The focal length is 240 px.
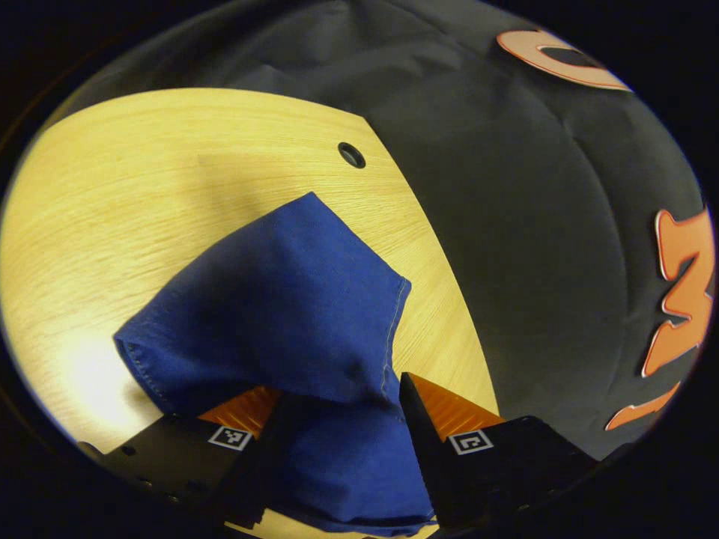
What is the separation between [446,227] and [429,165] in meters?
0.144

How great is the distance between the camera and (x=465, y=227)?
41.0 centimetres

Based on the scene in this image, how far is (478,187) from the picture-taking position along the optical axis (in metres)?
0.358

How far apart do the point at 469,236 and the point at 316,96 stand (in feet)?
1.706

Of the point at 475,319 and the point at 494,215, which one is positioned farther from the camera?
the point at 475,319

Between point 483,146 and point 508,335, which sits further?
point 508,335

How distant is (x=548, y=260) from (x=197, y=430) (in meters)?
0.459

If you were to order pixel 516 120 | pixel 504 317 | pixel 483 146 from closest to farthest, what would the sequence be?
pixel 516 120, pixel 483 146, pixel 504 317

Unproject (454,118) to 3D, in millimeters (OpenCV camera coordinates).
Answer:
(171, -305, 322)

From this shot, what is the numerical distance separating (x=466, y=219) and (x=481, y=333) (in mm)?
280

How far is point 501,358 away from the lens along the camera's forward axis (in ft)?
1.455

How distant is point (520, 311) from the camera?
0.377m

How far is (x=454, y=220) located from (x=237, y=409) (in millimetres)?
450

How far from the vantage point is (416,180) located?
17.43 inches

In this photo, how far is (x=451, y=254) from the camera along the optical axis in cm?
45.7

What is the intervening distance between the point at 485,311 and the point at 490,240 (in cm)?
17.1

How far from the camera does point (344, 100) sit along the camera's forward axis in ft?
1.413

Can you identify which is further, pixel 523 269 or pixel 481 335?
pixel 481 335

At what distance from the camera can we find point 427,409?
9.3 cm

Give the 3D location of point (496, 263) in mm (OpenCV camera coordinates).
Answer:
(250, -14, 388)

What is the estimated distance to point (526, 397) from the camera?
0.416 metres

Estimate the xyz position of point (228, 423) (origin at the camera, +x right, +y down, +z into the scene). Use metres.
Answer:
(-0.054, 0.073, 0.069)

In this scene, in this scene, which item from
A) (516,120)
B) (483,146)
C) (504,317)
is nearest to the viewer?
(516,120)
